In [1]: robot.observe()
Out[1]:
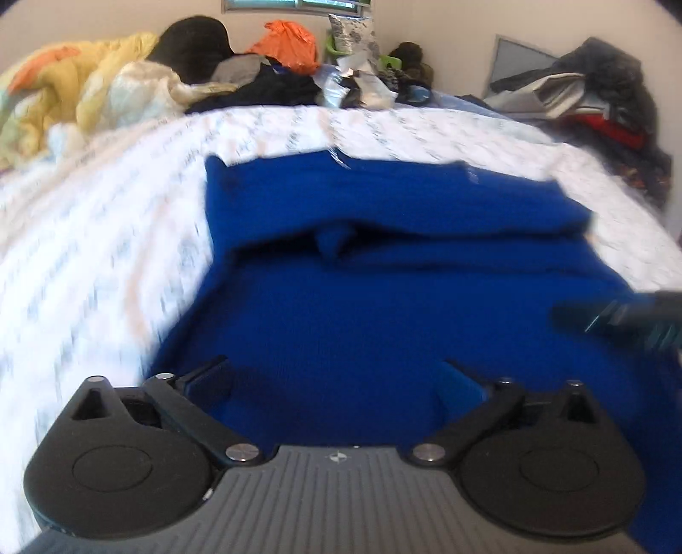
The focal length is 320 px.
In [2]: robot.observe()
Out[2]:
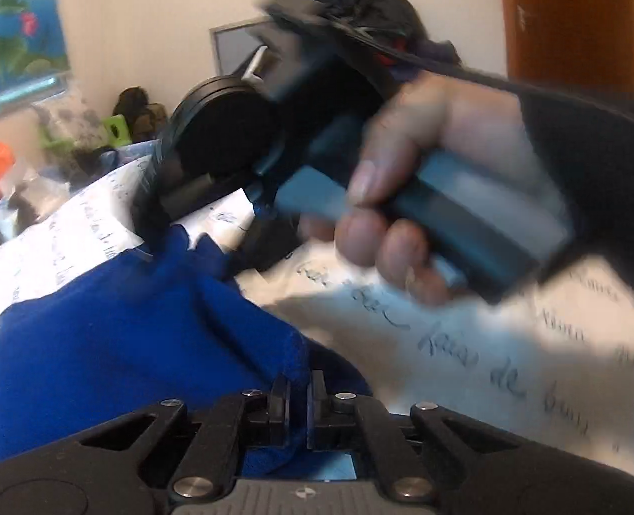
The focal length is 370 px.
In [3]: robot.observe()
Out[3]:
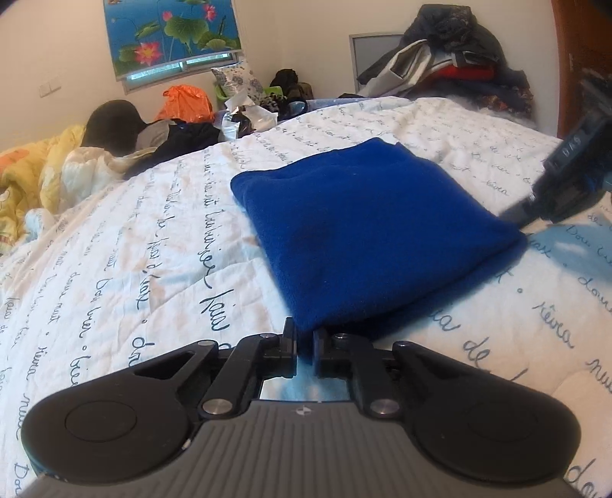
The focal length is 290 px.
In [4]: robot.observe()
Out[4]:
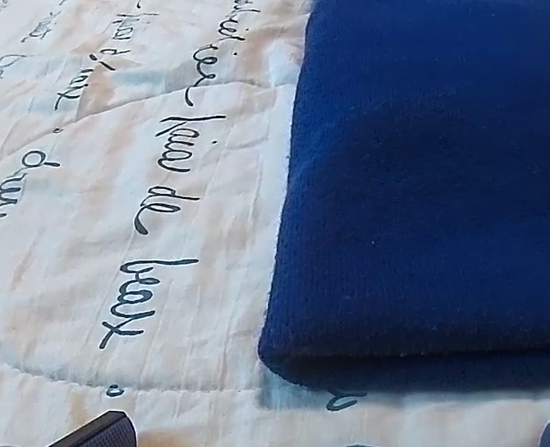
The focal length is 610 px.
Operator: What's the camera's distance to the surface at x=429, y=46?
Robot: 23.5 centimetres
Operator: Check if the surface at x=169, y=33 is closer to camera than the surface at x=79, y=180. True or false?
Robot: false
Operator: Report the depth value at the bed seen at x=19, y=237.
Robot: 21.9 centimetres
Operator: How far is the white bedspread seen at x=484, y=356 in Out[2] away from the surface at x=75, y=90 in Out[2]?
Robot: 285.6 centimetres
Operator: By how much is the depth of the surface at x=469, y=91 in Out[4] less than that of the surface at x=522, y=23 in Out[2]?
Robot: 131.6 centimetres
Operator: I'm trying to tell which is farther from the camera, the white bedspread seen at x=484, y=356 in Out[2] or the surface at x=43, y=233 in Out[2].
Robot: the surface at x=43, y=233 in Out[2]
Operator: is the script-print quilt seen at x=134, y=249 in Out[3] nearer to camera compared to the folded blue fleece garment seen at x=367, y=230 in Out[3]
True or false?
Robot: false
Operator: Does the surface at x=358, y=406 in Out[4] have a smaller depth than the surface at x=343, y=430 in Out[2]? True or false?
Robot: false
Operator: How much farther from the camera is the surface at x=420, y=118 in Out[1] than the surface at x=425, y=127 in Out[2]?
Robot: 45.5 centimetres
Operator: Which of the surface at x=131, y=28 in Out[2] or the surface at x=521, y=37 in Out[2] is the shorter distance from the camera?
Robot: the surface at x=521, y=37 in Out[2]
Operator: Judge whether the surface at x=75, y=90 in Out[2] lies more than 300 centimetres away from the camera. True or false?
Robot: false
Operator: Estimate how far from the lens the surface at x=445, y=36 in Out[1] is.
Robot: 200.0 centimetres
